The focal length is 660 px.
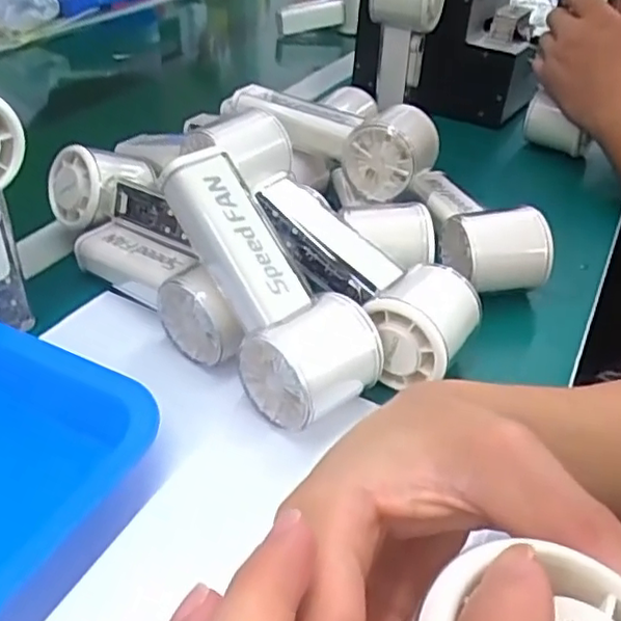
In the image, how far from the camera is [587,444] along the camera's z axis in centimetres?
25.1

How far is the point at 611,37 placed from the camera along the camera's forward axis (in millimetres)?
556

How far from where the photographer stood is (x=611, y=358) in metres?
0.664

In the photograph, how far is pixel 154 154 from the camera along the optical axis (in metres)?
0.500

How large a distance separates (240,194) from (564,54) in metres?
0.403

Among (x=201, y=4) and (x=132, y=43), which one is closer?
(x=132, y=43)

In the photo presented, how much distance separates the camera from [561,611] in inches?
4.79

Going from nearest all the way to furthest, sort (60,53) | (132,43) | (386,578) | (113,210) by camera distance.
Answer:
1. (386,578)
2. (113,210)
3. (60,53)
4. (132,43)

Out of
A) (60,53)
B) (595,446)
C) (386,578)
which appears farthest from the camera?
(60,53)

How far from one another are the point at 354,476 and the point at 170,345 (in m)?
0.244

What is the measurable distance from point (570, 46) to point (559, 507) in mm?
550

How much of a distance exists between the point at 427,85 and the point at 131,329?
436 mm

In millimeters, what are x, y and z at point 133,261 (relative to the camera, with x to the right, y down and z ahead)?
(-113, -31, 420)

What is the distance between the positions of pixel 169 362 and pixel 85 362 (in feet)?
0.197

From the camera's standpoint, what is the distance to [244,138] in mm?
443

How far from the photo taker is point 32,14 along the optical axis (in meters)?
0.936

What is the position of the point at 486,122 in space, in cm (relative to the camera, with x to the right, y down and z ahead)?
(19.0, -20.4, 71.3)

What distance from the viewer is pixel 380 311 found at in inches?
13.97

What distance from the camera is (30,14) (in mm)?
936

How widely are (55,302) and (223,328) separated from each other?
15.9 centimetres

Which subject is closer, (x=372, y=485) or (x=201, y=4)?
(x=372, y=485)

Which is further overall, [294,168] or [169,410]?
[294,168]

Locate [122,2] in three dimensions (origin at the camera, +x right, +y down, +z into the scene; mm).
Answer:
(-327, -534, 1144)
